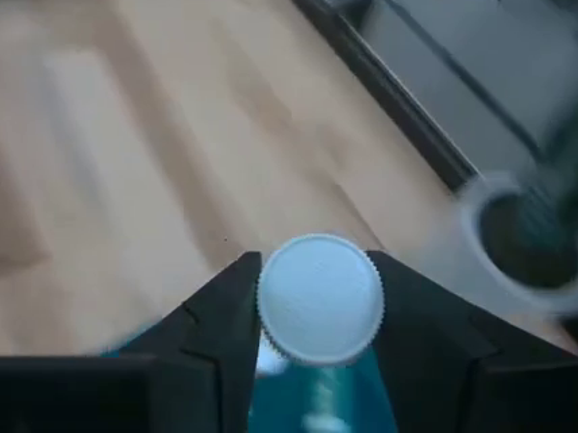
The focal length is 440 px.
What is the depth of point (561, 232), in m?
0.244
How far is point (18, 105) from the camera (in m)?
0.347
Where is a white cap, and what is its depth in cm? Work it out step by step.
Position in the image: (319, 279)
Opposite edges: (320, 235), (320, 366)
Size in pixels = 366 - 235 = 131 px
Physical size ≈ 2.6 cm
Depth = focal length * physical size / size in pixels = 440 * 2.6 / 131 = 8.7 cm
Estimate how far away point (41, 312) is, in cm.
26.9
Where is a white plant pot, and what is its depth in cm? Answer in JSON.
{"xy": [451, 259], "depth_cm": 29.0}
